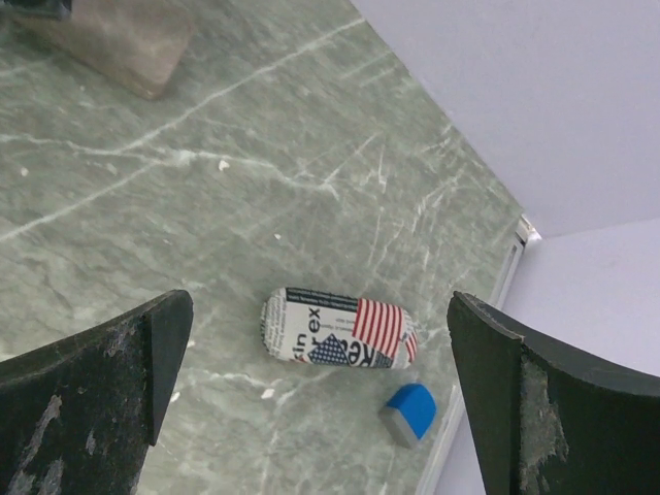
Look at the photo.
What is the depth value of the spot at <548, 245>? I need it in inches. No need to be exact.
Its depth is about 24in.
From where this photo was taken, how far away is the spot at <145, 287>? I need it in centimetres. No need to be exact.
Its depth is about 33cm.
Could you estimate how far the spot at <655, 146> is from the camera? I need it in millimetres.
It's about 449mm away.
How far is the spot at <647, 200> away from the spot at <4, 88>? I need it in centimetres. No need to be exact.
Just about 62cm.
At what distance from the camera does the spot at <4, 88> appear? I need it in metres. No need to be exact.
Somewhere near 0.30m.
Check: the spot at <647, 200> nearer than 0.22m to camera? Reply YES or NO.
NO
